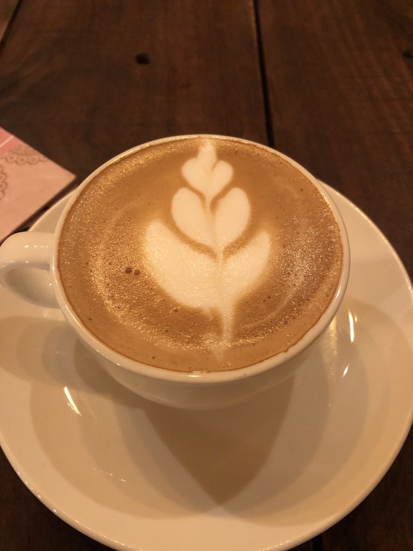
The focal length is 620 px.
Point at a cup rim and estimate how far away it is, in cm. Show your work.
Location: (218, 374)
Endpoints: (55, 290), (346, 285)
Size in pixels = sqrt((346 - 55)^2 + (290 - 285)^2) = 291 px
Actual size: about 8.9 cm
Depth = focal length * actual size / size in pixels = 620 * 8.9 / 291 = 19.0 cm
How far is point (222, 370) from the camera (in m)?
0.184
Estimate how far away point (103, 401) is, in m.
0.226
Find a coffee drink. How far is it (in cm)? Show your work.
Location: (201, 253)
Endpoints: (58, 258), (342, 251)
Size in pixels = sqrt((342 - 58)^2 + (258 - 251)^2) = 284 px
Actual size: about 9.6 cm
Depth = focal length * actual size / size in pixels = 620 * 9.6 / 284 = 21.0 cm
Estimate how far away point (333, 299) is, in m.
0.197
